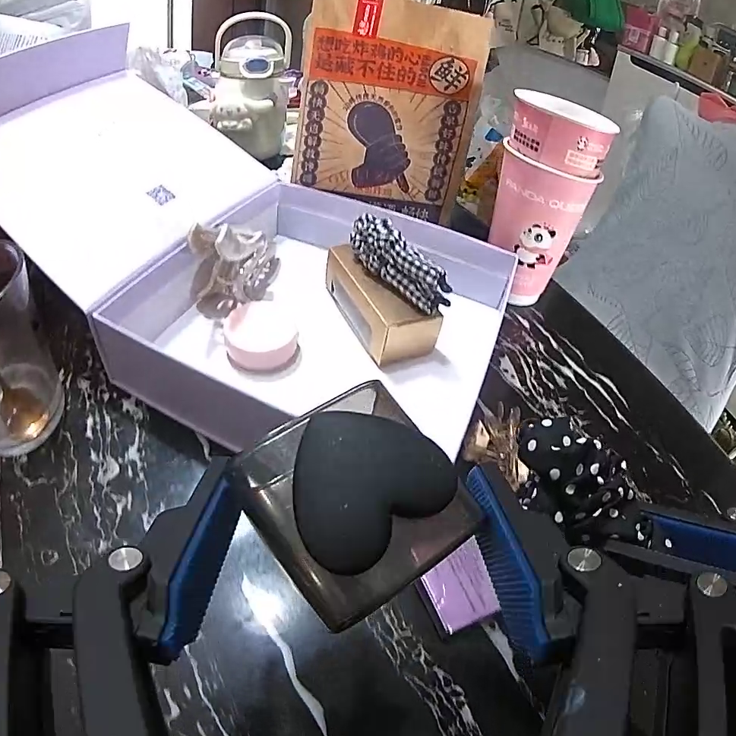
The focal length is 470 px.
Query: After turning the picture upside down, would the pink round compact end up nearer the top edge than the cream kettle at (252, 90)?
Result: Yes
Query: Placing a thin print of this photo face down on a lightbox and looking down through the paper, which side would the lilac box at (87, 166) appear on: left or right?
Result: Right
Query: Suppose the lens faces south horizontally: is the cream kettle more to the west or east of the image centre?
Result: East
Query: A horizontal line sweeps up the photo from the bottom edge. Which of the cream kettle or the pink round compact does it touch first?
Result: The pink round compact
